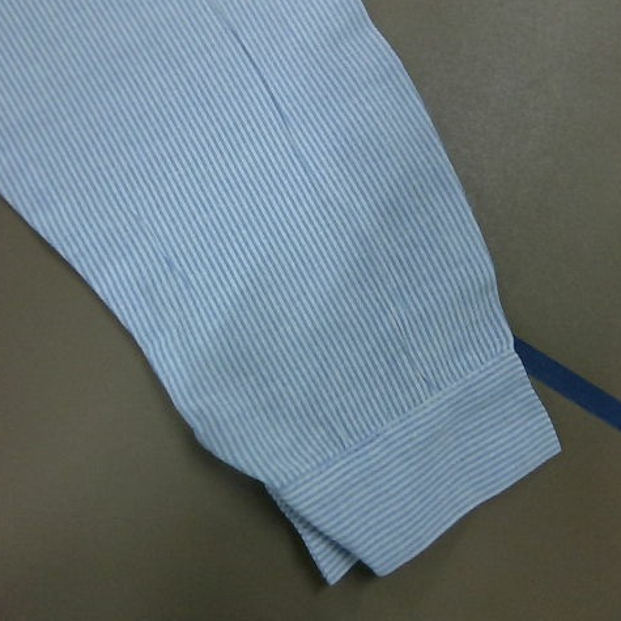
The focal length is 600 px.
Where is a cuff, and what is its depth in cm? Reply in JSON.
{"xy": [391, 493], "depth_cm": 20.9}
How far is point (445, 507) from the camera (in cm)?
21.3
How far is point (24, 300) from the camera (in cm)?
21.3
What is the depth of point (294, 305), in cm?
21.3
